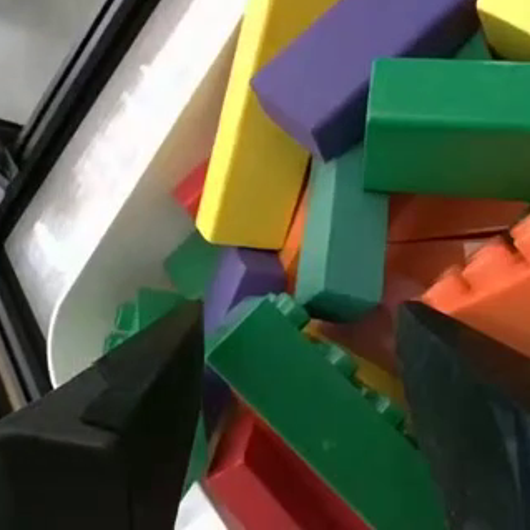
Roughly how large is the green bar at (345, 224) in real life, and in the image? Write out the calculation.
Real span ≈ 4.1 cm
Edges: (336, 321), (353, 151)
Span in pixels = √((353 − 336)² + (321 − 151)²) = 171 px
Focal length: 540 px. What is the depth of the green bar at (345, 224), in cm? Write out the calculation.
Distance from the camera = focal length × real span ÷ span in pixels = 540 × 4.1 ÷ 171 = 12.9 cm
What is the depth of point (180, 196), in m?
0.176
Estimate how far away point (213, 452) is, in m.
0.165
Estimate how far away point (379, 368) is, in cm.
14.9
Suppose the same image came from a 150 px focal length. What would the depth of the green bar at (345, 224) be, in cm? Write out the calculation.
Distance from the camera = focal length × real span ÷ span in pixels = 150 × 4.1 ÷ 171 = 3.6 cm
